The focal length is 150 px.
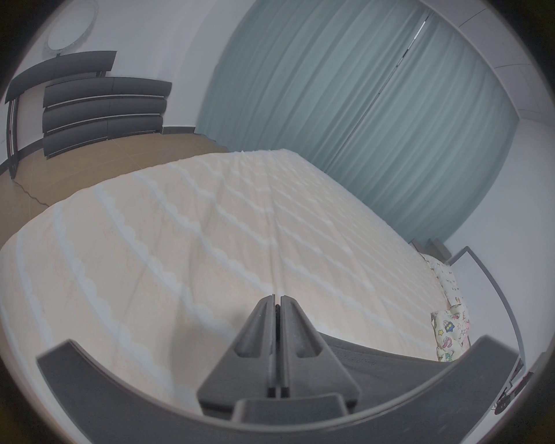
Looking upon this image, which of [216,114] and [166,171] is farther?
[216,114]

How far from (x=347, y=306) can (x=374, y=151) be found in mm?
1416

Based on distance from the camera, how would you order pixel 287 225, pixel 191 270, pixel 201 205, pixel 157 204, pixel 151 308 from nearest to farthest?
pixel 151 308 < pixel 191 270 < pixel 157 204 < pixel 201 205 < pixel 287 225

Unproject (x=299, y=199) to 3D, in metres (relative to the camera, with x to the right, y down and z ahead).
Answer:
(0.071, -0.070, 0.468)

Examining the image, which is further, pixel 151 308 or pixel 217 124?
pixel 217 124

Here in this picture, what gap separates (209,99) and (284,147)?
44.29 inches

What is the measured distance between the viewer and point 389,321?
251mm

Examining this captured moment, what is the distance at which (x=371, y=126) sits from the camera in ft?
3.442

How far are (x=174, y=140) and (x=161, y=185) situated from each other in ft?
5.231

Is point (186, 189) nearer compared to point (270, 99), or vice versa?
point (186, 189)

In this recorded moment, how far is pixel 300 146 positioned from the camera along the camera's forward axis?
4.436ft

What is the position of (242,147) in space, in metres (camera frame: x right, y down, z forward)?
(-0.388, -0.831, 1.559)

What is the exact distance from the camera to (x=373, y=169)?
1205 mm

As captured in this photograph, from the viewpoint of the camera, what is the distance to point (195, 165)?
305mm

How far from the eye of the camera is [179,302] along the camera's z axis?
0.417 ft

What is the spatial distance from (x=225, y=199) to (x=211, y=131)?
181.3 cm

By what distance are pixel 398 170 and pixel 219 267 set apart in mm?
1621

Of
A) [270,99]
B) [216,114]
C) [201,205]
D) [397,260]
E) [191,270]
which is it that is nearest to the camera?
[191,270]

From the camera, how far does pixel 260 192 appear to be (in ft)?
1.248

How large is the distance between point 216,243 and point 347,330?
0.252 meters

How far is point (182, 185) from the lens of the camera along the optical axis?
248 mm

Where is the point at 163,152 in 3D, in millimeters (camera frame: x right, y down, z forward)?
(-958, -582, 1012)

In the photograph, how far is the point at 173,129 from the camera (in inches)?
53.26
